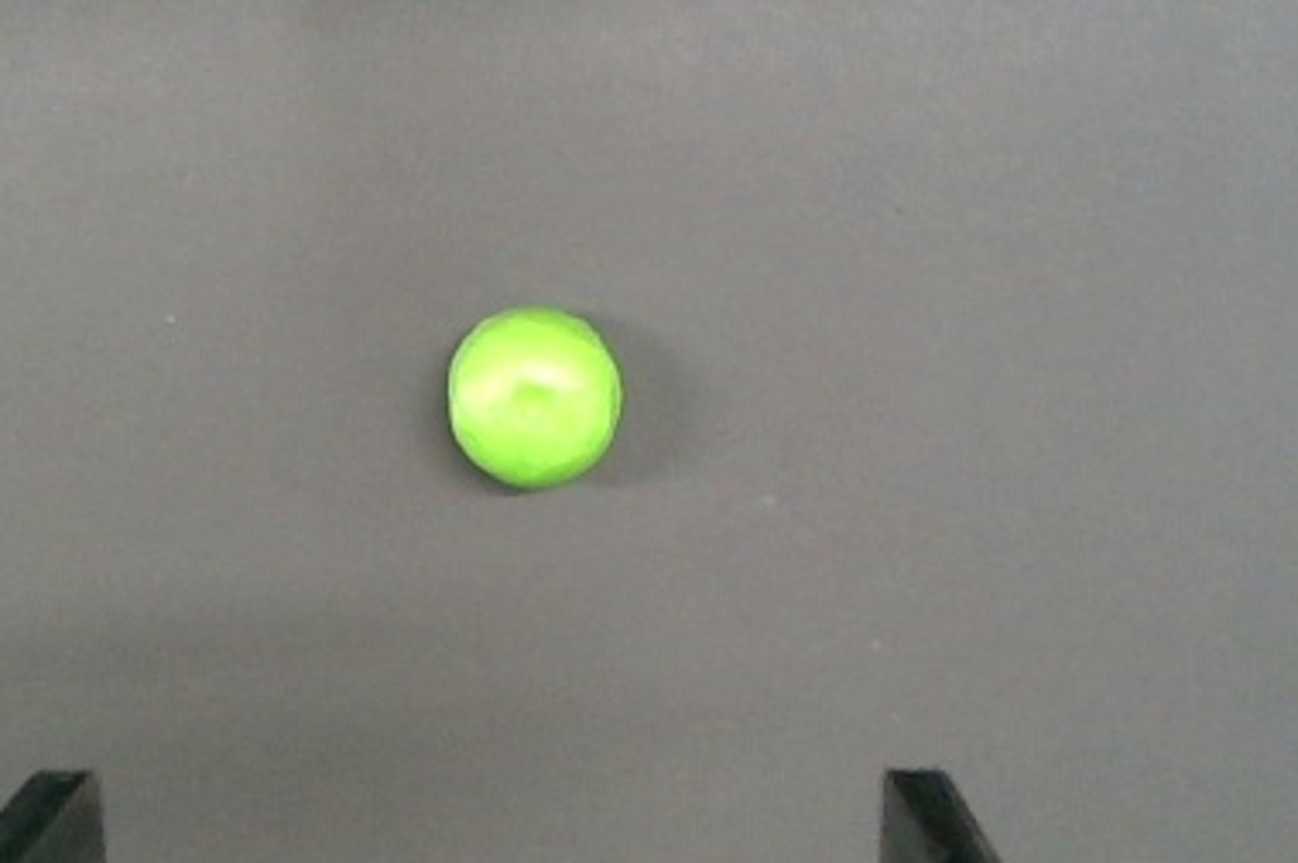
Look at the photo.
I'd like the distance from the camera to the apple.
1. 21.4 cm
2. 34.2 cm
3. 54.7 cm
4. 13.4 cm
3. 54.7 cm
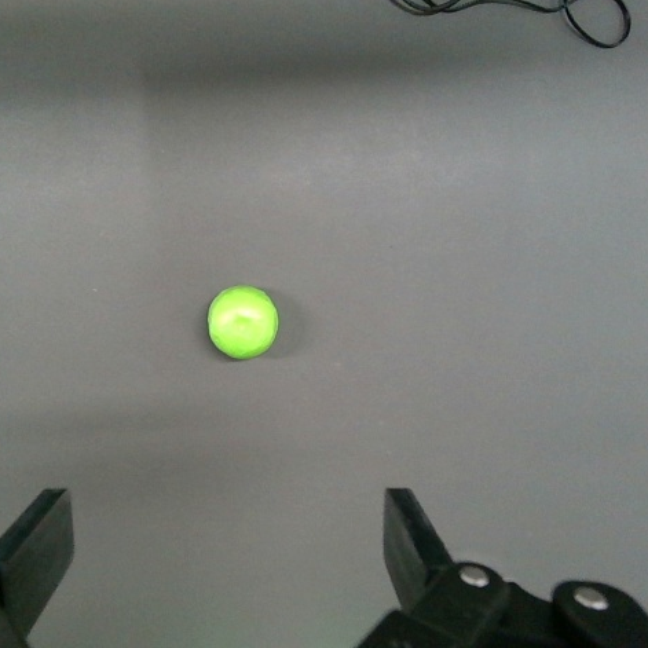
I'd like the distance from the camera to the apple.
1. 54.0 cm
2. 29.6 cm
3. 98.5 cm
1. 54.0 cm
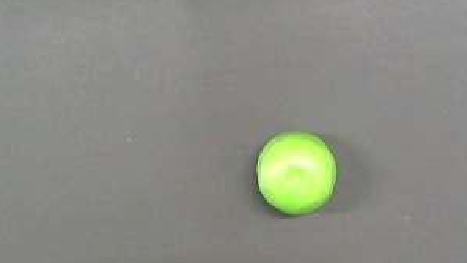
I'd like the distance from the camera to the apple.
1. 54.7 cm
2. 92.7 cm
1. 54.7 cm
